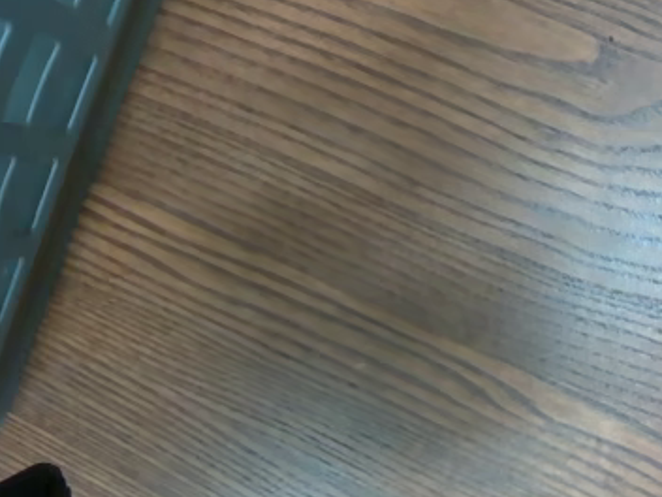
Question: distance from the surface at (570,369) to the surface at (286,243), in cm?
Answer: Best guess: 12.2 centimetres.

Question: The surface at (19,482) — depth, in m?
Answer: About 0.089 metres from the camera.

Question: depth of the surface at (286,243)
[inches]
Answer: About 9.8 inches.

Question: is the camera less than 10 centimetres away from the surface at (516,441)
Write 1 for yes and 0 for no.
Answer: 0

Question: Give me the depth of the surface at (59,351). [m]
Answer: Looks like 0.274 metres.

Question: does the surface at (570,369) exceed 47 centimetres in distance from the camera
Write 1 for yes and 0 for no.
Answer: 0

